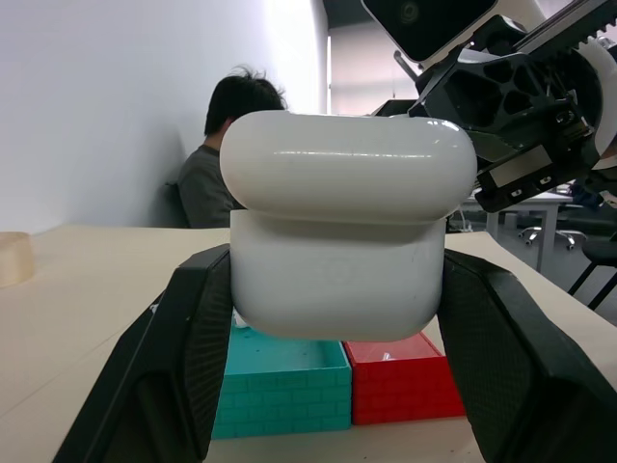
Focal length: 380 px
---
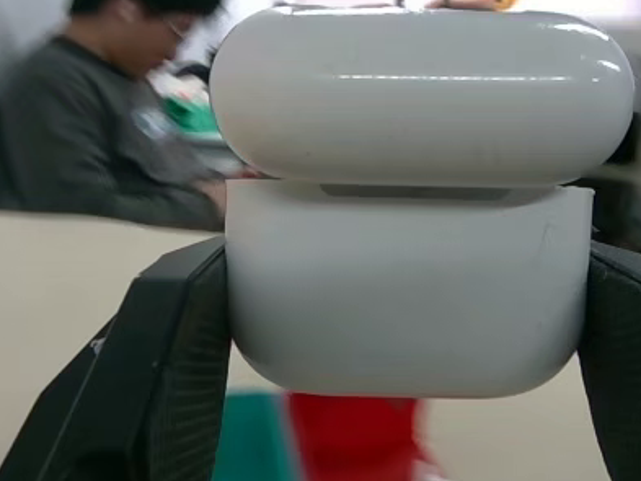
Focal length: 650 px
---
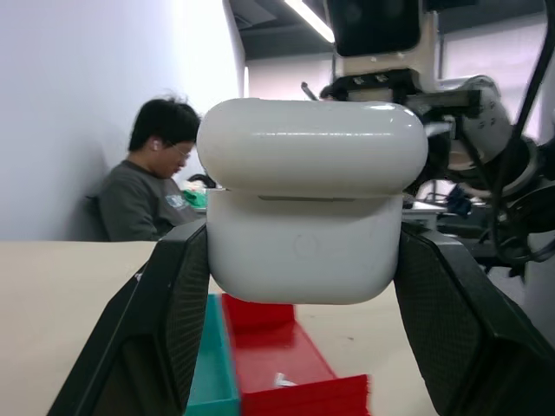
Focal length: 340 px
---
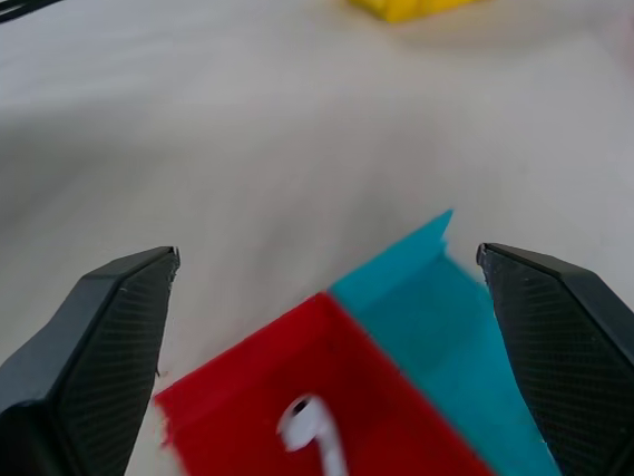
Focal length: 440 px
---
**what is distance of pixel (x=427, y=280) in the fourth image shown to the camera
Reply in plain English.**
20.1 centimeters.

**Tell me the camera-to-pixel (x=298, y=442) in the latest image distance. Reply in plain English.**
14.9 centimeters or so.

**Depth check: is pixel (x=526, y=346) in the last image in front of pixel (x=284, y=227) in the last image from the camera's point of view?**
Yes

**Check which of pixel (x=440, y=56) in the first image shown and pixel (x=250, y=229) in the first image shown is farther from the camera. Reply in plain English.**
Pixel (x=440, y=56) in the first image shown is the more distant one.

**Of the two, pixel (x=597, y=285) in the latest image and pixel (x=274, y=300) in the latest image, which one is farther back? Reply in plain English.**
Pixel (x=274, y=300) in the latest image.

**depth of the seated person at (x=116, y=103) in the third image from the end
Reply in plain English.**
93.7 centimeters.

